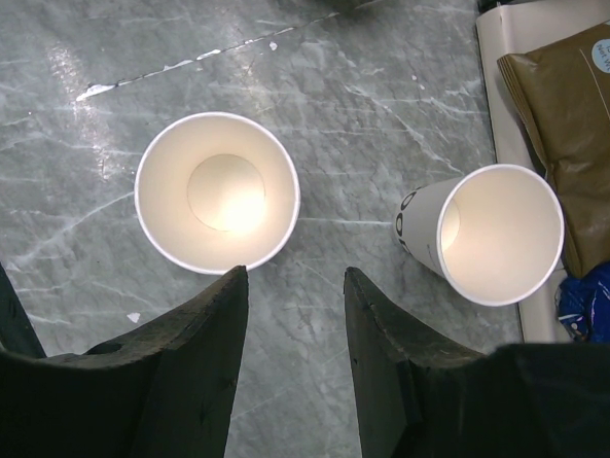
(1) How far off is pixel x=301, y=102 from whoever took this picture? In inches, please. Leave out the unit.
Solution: 13.0
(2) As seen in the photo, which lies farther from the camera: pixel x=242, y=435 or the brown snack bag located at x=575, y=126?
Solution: pixel x=242, y=435
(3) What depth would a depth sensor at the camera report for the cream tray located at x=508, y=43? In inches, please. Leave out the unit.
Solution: 12.6
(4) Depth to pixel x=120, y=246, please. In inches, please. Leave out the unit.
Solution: 12.6
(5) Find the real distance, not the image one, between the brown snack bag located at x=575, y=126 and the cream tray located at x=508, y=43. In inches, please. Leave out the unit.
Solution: 3.3
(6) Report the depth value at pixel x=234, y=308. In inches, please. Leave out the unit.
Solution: 4.8
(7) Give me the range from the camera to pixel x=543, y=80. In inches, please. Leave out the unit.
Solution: 11.8
